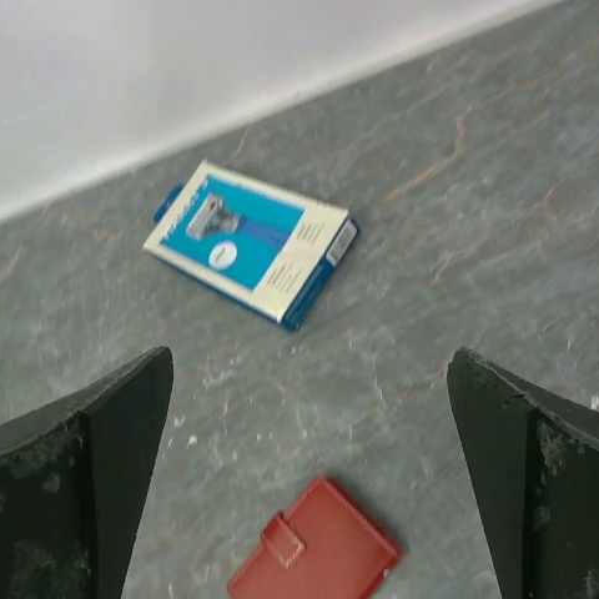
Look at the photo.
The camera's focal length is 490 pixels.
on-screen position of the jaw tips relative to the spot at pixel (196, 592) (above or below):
above
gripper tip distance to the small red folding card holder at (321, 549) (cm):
23.8
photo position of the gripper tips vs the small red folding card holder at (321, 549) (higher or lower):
higher
